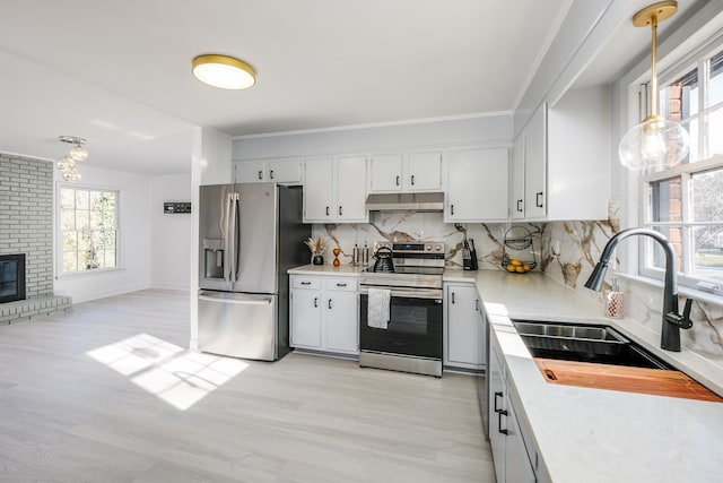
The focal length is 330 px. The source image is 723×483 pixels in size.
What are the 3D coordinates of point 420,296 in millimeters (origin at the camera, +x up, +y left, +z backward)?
(-487, -522, -2918)

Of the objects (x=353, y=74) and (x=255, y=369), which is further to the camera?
(x=255, y=369)

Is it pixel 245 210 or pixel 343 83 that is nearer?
pixel 343 83

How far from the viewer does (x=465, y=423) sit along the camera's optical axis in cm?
224

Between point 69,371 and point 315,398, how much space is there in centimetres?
235

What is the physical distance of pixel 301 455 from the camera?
193 cm

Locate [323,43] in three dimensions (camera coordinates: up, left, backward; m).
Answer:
(1.21, 0.23, -2.03)

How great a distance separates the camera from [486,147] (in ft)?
10.5

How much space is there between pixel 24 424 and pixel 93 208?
16.8 feet

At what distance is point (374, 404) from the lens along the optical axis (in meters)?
2.49

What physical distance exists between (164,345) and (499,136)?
418cm

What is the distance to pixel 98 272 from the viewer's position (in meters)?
6.15

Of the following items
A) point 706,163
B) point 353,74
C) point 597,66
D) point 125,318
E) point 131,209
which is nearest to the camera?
point 706,163

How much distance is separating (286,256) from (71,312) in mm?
4196

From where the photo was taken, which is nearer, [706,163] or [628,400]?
[628,400]

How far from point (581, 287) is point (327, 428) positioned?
193 centimetres

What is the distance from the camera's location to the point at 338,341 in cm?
331

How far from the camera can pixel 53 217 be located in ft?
17.9

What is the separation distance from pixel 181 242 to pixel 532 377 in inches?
281

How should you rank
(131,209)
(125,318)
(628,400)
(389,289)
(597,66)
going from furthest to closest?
(131,209)
(125,318)
(389,289)
(597,66)
(628,400)

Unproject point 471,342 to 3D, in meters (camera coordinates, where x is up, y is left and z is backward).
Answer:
(-0.89, -0.97, -2.93)

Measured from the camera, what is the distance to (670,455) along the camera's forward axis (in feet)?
2.13

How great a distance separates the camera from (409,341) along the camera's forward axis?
118 inches
